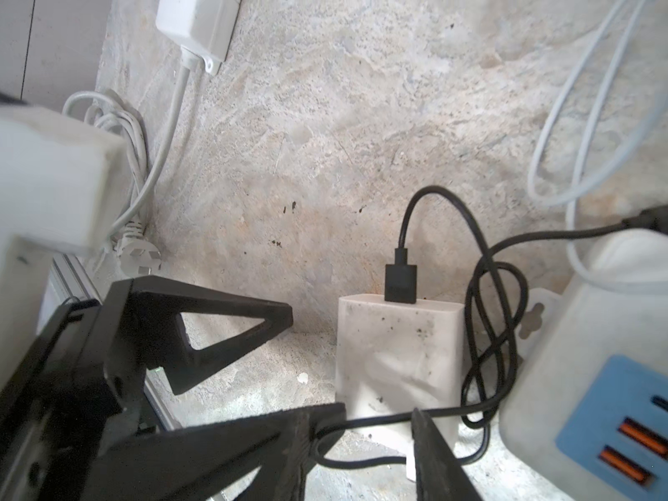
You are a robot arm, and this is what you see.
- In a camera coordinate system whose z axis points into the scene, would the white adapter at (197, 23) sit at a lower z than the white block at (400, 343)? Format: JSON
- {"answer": "no"}
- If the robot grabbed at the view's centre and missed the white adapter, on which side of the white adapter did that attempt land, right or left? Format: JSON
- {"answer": "right"}
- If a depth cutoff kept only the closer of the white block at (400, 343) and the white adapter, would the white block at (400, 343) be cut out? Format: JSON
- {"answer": "no"}
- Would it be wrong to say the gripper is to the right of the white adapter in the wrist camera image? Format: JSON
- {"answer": "no"}
